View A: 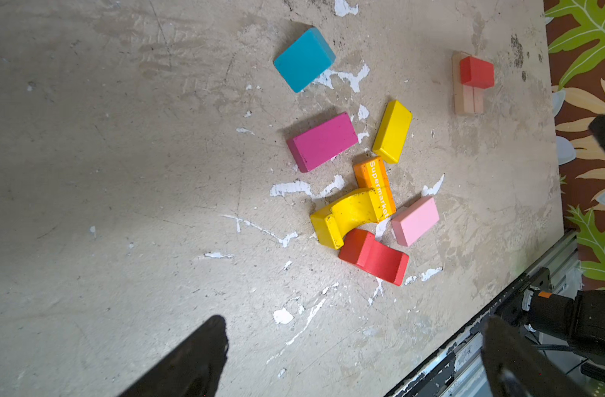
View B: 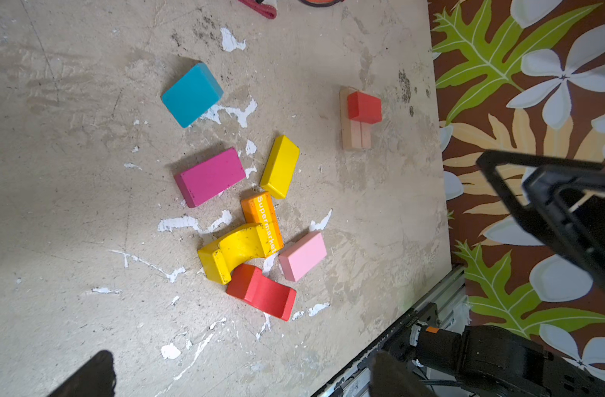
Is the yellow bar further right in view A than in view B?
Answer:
yes
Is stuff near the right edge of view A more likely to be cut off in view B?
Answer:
no
